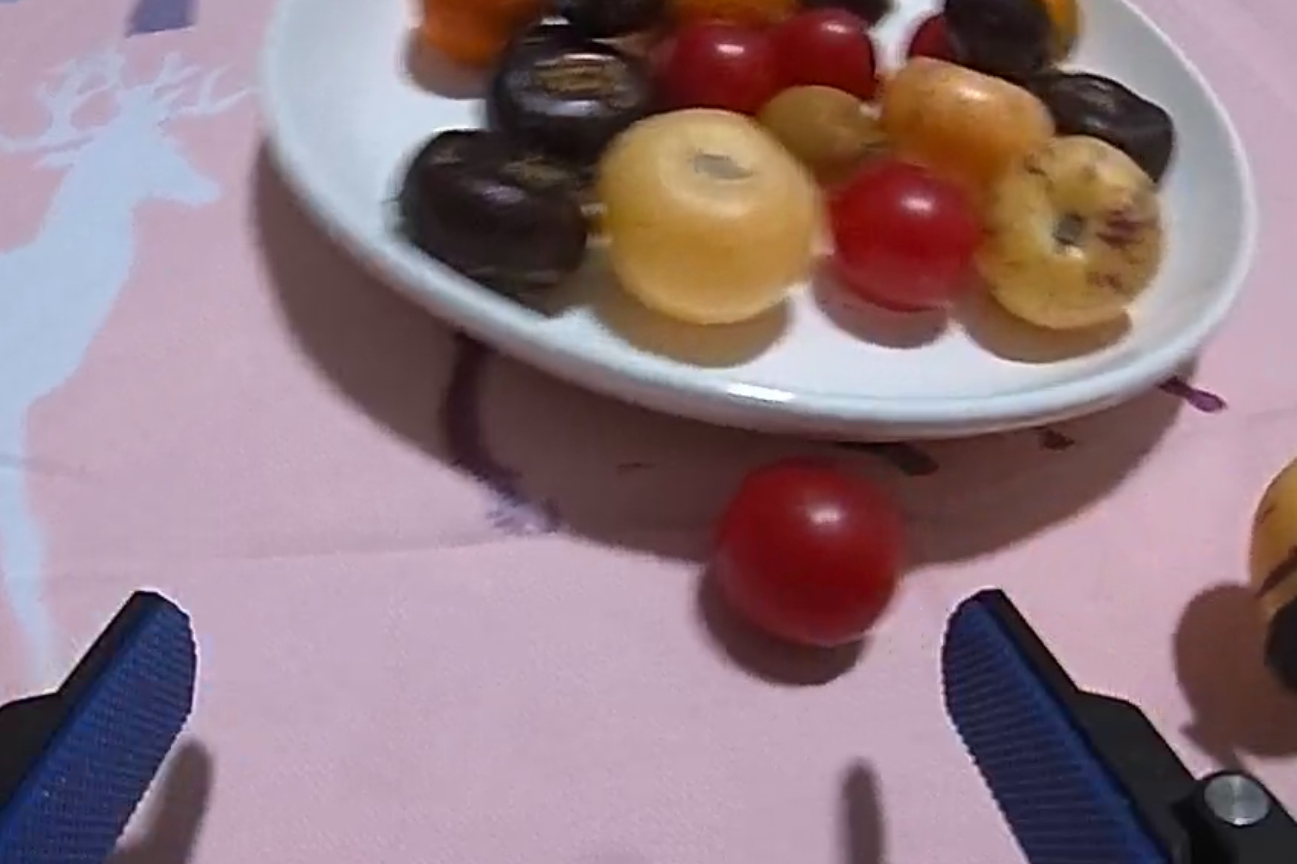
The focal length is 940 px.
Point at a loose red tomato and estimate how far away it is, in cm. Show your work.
Location: (809, 568)
Edges: (776, 641), (841, 464)
Span in the image = √((841 - 776)² + (641 - 464)²) = 189 px
Actual span ≈ 3.0 cm
Distance = focal length · actual span / span in the image = 940 · 3.0 / 189 = 14.9 cm
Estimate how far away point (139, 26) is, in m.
0.285
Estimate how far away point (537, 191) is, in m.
0.174
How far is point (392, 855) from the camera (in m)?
0.123
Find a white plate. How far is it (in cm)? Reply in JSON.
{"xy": [351, 57], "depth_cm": 23.5}
